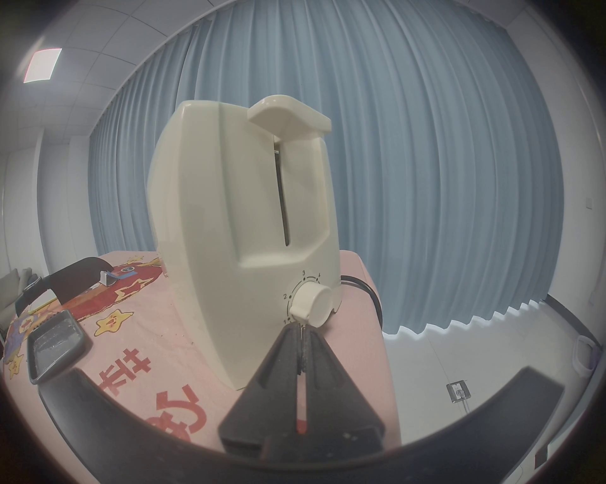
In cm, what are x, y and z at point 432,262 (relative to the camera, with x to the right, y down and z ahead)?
(72.8, 11.7, 77.1)

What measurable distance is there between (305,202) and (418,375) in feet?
3.510

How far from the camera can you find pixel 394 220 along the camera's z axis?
2.496ft

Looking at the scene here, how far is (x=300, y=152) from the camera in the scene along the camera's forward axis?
104 millimetres

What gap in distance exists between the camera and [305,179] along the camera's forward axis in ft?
0.362

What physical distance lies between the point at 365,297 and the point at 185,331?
189 mm

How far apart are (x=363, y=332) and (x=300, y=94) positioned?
101.2 centimetres

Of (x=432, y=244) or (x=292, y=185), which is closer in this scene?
(x=292, y=185)

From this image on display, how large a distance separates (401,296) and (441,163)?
772 mm

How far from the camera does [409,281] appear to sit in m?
0.832

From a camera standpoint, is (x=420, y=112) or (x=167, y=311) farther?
(x=420, y=112)

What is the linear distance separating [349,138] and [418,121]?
0.396 meters

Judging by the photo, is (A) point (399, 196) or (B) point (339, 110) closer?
(B) point (339, 110)

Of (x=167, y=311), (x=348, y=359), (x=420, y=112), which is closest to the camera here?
(x=348, y=359)

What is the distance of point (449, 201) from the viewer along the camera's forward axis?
65.5 centimetres

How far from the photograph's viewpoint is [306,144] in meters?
0.106

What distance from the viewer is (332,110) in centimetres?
61.2

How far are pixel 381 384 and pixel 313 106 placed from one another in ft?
3.011

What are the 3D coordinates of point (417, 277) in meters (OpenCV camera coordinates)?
(0.656, 0.207, 0.818)

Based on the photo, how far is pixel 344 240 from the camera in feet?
2.729

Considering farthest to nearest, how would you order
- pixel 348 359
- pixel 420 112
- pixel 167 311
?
pixel 420 112
pixel 167 311
pixel 348 359

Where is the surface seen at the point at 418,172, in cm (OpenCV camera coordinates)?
(57.0, -34.4, 67.4)

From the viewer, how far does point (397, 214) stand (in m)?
0.749
